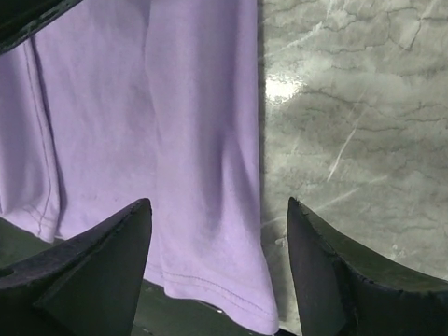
The gap from the gripper tips to the purple cloth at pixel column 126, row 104 is around 5 inches.
